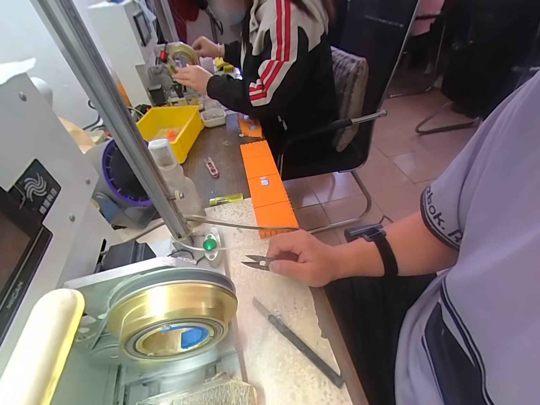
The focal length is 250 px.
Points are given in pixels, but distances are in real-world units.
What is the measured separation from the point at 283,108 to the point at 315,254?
0.58 meters

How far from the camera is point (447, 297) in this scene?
314 millimetres

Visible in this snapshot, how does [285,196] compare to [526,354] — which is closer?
[526,354]

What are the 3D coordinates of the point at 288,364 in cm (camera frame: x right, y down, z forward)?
(2.5, 22.4, 34.3)

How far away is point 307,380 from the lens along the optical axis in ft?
1.08

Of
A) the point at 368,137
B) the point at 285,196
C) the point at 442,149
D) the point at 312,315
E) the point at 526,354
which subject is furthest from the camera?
the point at 442,149

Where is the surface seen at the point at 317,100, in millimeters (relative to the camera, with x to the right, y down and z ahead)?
(173, -366, 893)

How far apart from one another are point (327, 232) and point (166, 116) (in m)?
0.92

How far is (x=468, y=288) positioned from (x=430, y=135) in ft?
5.34

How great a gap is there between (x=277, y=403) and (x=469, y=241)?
1.027ft

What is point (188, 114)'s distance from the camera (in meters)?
0.80

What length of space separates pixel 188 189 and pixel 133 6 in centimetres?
61.5

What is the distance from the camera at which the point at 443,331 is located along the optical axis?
1.099ft

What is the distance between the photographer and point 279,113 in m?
0.82

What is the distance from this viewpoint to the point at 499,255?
9.62 inches

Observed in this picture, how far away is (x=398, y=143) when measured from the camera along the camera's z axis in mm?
1625

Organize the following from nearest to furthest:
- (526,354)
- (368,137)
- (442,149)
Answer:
1. (526,354)
2. (368,137)
3. (442,149)

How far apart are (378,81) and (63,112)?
3.250ft

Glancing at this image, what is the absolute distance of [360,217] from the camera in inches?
51.35

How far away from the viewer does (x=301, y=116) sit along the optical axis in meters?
0.91

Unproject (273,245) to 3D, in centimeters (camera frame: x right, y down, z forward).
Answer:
(0.6, 6.9, 39.6)

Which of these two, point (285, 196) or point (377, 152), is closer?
point (285, 196)

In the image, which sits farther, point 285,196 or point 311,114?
point 311,114
